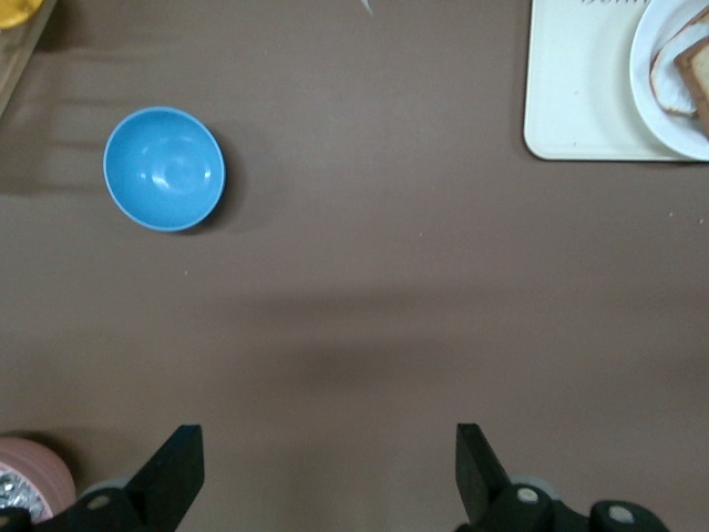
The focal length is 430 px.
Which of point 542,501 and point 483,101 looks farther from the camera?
point 483,101

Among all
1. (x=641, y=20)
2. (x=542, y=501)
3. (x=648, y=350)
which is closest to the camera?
(x=542, y=501)

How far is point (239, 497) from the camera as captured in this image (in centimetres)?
59.9

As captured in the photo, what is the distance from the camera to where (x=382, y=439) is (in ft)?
1.927

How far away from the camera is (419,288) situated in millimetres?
552

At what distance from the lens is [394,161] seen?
525 millimetres

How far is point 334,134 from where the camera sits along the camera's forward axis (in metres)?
0.519

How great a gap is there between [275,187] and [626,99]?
1.454 ft

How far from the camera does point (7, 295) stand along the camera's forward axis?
1.791 feet

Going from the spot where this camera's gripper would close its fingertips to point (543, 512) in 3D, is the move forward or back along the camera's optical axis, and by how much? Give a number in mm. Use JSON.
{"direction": "back", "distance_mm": 67}

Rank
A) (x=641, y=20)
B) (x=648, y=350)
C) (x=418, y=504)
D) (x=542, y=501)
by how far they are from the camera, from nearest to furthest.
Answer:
(x=542, y=501), (x=641, y=20), (x=648, y=350), (x=418, y=504)

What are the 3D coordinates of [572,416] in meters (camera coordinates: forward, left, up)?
(0.584, -0.293, -0.199)

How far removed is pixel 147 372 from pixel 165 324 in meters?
0.073

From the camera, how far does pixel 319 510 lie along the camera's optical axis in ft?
1.984

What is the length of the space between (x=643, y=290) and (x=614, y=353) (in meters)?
0.090

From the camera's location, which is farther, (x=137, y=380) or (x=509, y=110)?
(x=137, y=380)

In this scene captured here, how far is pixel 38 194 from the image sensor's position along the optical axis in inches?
20.66

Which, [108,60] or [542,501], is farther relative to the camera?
[108,60]

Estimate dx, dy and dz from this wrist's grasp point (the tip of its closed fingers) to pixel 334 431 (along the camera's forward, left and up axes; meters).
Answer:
(0.420, 0.023, -0.157)

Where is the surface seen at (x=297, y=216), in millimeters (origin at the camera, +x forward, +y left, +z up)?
(535, 76, 68)

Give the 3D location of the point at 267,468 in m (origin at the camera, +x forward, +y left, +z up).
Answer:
(0.592, 0.126, -0.273)

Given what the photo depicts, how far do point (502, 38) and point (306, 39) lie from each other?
23.2cm

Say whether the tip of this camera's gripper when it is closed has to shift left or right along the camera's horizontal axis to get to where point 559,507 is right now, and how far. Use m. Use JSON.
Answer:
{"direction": "right", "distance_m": 0.060}

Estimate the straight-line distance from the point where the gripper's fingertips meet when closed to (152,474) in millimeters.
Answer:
67

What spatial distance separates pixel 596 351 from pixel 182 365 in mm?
551

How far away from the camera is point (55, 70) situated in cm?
50.2

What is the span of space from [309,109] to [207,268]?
9.24 inches
